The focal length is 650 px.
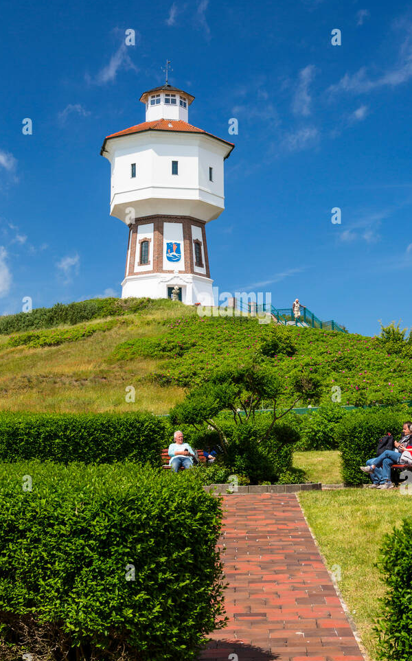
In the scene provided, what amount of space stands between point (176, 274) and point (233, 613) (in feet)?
138

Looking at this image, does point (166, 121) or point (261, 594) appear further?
point (166, 121)

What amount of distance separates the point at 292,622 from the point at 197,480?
1950mm

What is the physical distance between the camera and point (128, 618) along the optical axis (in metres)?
4.11

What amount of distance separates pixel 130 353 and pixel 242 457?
2105cm

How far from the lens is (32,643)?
4.69 m

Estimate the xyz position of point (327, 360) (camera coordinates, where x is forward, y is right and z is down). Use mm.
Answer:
(30885, 5841, 1456)

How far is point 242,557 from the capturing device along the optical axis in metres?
7.99

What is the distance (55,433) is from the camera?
14.3 m

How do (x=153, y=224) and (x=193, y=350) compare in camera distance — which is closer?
(x=193, y=350)

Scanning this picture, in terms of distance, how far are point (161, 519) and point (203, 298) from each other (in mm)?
44487

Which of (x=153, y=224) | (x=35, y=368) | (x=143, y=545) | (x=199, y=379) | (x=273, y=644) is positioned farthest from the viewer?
(x=153, y=224)

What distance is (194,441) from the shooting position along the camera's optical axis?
14.7 metres

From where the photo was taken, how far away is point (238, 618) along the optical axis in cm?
596

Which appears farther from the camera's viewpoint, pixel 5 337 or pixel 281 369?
pixel 5 337

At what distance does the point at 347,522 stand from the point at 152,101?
48341mm

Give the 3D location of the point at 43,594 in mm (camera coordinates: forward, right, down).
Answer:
(4407, -1098, 1791)

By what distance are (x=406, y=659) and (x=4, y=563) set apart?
9.08ft

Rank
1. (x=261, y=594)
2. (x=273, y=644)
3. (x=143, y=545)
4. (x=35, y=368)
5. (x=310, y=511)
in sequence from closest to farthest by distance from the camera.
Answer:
(x=143, y=545), (x=273, y=644), (x=261, y=594), (x=310, y=511), (x=35, y=368)

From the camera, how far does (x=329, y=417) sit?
65.0ft

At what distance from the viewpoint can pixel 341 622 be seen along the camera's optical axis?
18.8 feet

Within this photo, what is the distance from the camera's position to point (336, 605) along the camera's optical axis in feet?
20.3

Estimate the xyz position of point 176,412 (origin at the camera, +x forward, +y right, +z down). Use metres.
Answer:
(13.82, -0.63, 1.75)
